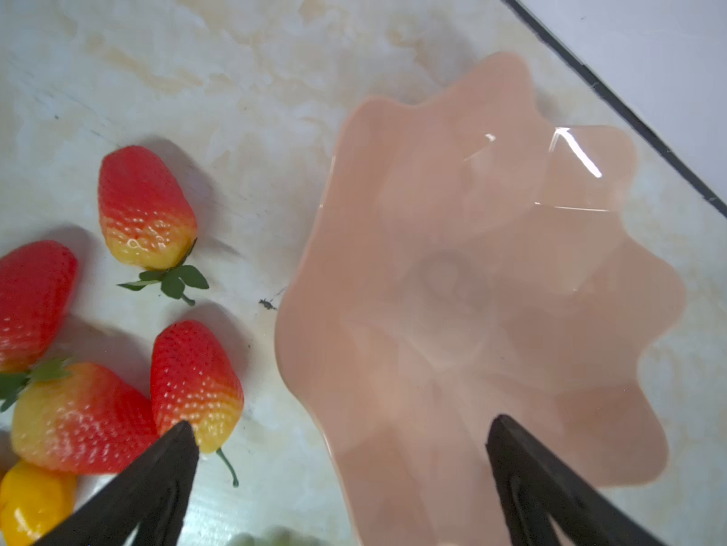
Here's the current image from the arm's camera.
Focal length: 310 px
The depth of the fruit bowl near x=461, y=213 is 22.4cm.
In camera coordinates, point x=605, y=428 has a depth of 20.7cm.
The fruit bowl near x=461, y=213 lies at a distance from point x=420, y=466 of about 15.4cm.
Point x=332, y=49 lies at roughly 20.4cm from the camera.
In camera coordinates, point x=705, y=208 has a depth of 36.1cm.
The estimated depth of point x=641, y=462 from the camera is 19.5cm.
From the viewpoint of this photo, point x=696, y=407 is 33.2cm away.
